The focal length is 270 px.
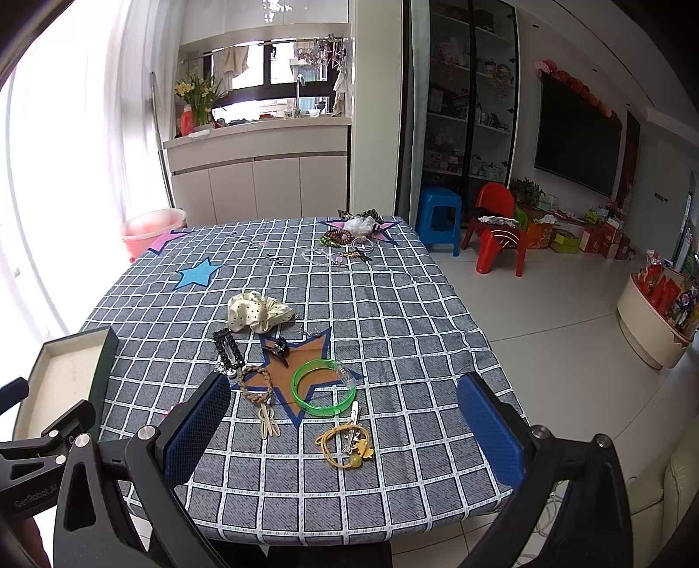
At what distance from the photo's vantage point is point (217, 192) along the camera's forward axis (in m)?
1.493

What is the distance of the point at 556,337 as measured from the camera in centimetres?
115.8

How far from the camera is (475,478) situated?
210 mm

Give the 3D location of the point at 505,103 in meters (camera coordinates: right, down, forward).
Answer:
(1.323, -1.578, 1.437)

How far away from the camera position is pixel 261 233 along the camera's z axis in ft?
2.241

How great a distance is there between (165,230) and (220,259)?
0.739m

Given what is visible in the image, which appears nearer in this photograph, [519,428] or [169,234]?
[519,428]

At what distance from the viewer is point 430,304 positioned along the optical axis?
0.455 metres

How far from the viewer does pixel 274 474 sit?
22.2cm

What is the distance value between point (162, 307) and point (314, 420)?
363 millimetres

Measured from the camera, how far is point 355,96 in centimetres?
115.6

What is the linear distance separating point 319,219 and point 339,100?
1449 millimetres

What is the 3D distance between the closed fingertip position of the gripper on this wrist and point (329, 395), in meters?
0.193

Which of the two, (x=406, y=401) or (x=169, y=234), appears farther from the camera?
(x=169, y=234)

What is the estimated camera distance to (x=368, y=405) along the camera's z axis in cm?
29.5

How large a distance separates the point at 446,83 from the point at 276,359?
2.122 m

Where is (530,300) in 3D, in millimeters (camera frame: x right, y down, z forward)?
(1203, 15, 1415)

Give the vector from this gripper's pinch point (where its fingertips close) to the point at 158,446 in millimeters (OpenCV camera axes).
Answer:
(-56, 7, -72)

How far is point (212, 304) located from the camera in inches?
17.25

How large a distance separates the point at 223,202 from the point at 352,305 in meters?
1.489

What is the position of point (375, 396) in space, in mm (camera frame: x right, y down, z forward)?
(39, 116, 303)

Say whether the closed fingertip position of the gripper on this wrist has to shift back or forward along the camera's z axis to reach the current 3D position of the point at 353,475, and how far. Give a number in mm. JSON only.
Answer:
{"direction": "forward", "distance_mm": 98}

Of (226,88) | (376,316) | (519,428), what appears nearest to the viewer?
(519,428)

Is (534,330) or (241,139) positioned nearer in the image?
(534,330)

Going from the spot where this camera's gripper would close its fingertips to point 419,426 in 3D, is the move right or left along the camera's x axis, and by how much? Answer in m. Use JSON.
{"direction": "right", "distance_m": 0.085}

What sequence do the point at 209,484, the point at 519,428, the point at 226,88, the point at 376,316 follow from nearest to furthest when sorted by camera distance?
the point at 519,428, the point at 209,484, the point at 376,316, the point at 226,88

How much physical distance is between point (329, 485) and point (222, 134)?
172.7cm
